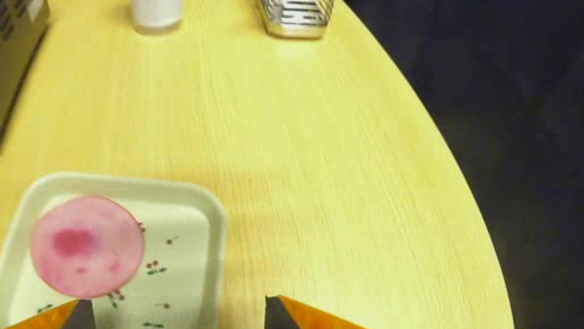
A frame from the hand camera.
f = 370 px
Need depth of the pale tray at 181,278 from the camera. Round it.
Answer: Approximately 9 inches.
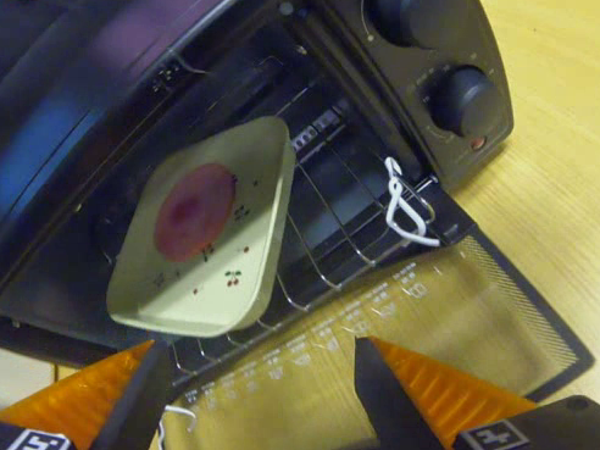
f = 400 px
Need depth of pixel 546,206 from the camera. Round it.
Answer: Approximately 8 inches.
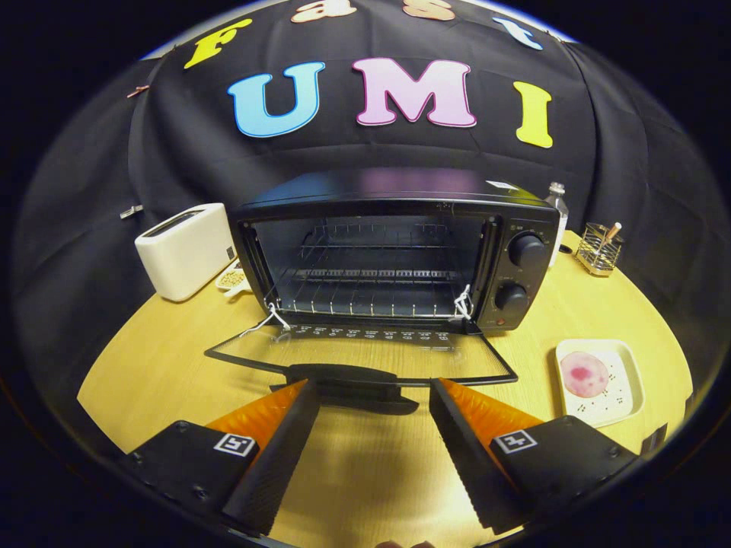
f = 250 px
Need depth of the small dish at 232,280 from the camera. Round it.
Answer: Approximately 18 inches.
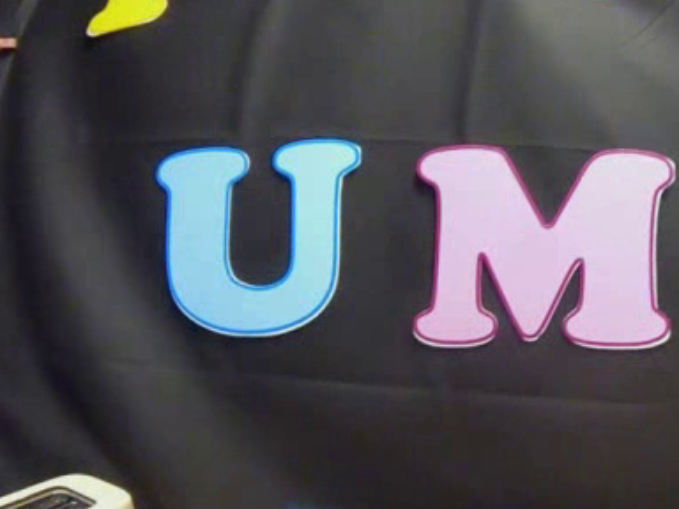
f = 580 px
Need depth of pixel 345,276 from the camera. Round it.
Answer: Approximately 33 inches.
